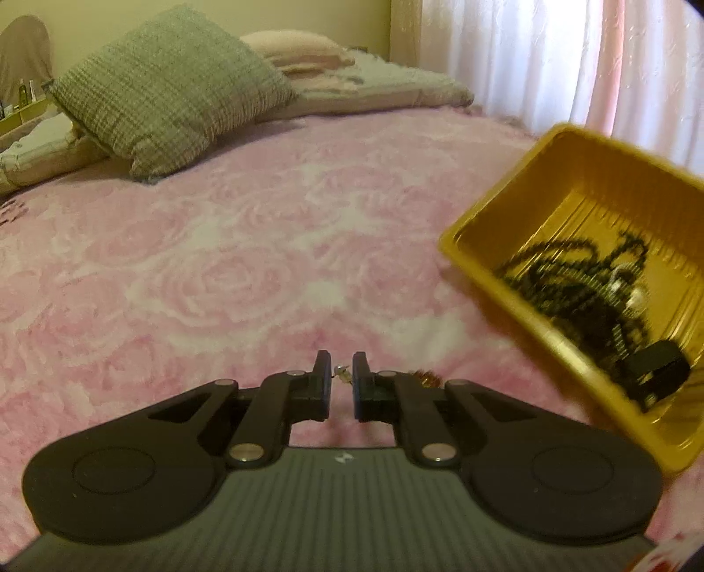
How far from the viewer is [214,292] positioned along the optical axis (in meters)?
0.259

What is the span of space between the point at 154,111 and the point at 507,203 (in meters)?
0.542

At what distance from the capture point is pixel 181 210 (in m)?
0.375

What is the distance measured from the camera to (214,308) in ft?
0.801

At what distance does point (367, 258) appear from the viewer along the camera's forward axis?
0.305 m

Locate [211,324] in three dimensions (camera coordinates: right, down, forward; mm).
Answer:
(-100, 35, 231)

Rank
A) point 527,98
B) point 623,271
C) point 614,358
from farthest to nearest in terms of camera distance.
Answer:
point 527,98
point 623,271
point 614,358

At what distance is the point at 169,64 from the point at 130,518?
657 millimetres

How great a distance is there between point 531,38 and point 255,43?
1.263m

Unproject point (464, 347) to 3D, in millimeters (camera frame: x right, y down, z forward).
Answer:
(84, 49, 216)

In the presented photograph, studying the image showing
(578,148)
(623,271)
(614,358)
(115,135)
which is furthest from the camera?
(115,135)

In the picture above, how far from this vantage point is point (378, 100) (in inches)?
32.23

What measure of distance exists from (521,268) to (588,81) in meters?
1.232

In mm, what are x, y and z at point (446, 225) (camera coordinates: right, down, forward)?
(117, -61, 362)

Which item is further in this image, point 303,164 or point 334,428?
point 303,164

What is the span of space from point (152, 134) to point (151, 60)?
0.172m

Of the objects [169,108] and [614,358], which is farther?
[169,108]

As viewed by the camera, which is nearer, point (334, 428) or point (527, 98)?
point (334, 428)

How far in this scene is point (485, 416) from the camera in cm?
7.0

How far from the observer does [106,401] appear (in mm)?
164

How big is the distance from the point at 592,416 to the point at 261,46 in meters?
0.916

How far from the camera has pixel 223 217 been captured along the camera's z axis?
361 mm

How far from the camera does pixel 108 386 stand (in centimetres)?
17.4
